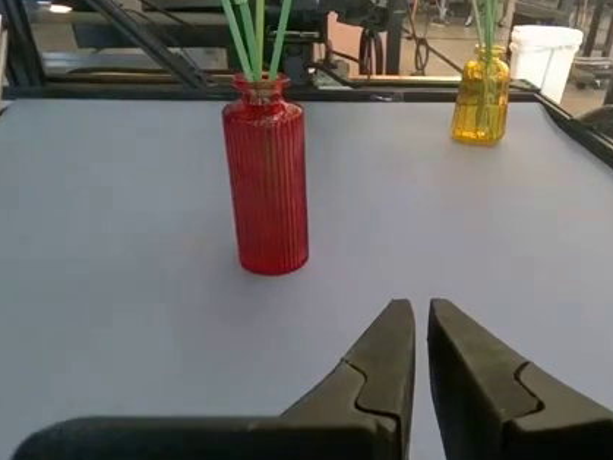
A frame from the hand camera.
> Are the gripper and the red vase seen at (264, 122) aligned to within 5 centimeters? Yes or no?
no
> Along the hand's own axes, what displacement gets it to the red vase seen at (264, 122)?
8.0 centimeters left, 2.2 centimeters up, 20.2 centimeters forward
